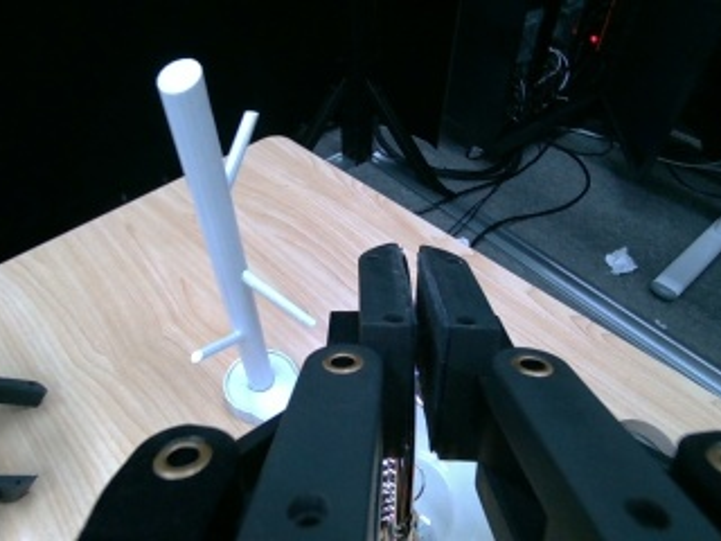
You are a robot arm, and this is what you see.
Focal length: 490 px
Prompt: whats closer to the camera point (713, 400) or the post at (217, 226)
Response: post at (217, 226)

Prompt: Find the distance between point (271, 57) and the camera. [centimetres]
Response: 134.0

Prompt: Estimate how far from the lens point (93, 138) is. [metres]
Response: 1.103

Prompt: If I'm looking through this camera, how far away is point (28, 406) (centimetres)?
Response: 39.3

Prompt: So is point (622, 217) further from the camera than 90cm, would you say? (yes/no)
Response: yes

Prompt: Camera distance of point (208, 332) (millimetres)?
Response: 438

